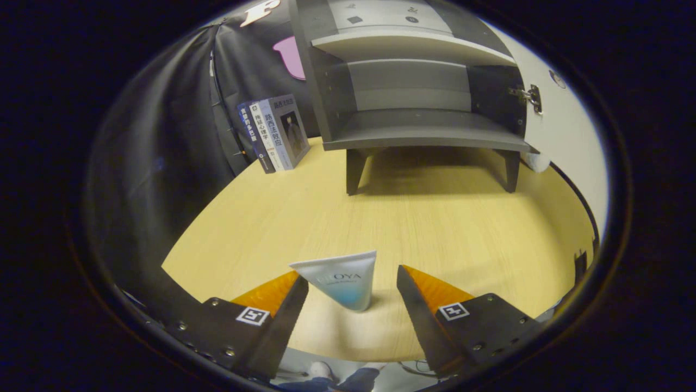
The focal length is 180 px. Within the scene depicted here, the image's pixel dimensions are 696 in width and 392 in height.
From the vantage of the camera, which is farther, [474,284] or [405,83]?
[405,83]

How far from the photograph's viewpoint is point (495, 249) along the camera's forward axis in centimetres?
18.3

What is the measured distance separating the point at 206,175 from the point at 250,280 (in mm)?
706

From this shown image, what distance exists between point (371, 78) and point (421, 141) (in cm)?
32.5

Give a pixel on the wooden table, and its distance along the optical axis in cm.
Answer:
(435, 228), 23.9 cm

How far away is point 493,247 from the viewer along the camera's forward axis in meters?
0.185

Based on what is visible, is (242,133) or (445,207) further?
(242,133)

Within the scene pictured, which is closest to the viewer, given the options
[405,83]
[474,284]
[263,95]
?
[474,284]

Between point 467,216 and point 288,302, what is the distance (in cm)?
27.3

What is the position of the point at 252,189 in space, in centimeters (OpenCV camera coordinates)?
(-27.0, -4.2, 43.1)

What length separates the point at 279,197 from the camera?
374 mm

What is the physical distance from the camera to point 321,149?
0.555 metres

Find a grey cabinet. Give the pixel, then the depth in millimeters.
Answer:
(418,103), 390 millimeters

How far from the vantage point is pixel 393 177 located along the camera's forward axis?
357 mm

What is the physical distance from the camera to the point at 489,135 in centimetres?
19.6

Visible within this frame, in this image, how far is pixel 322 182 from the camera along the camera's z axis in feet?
1.287

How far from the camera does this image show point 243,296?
0.282 ft

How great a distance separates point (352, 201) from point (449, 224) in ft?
0.567

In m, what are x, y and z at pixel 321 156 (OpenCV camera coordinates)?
(-0.092, -0.159, 0.511)
